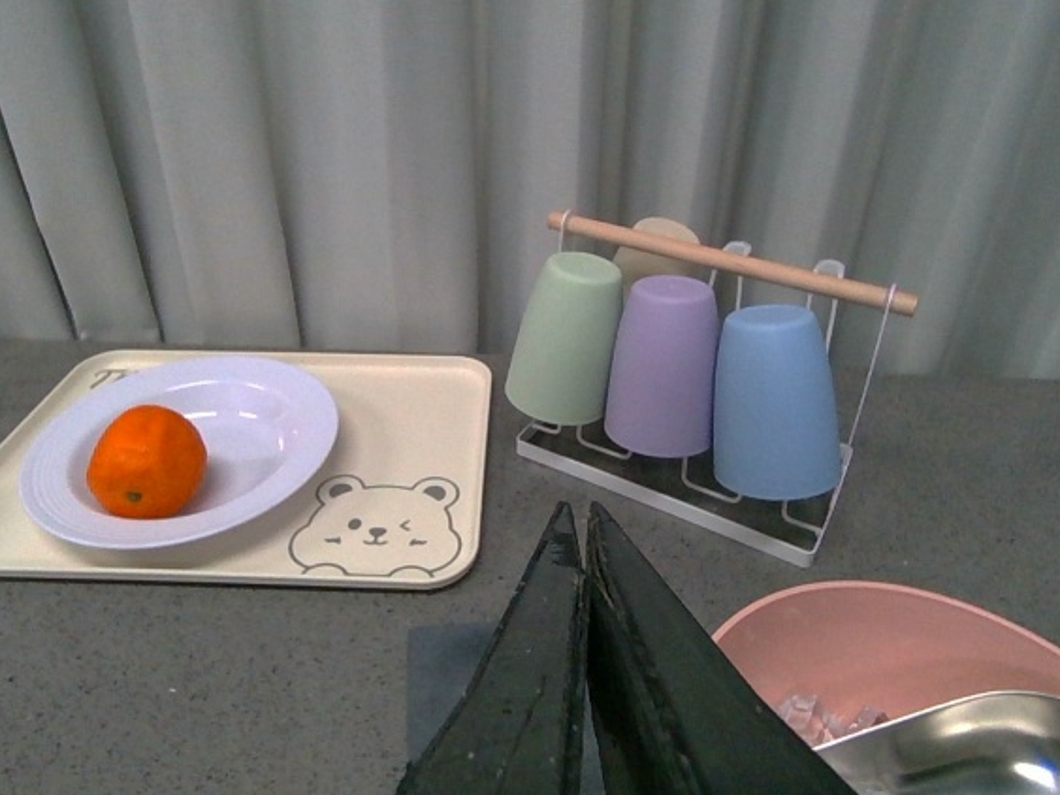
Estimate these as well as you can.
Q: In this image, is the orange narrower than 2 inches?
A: No.
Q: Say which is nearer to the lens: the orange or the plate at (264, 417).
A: the orange
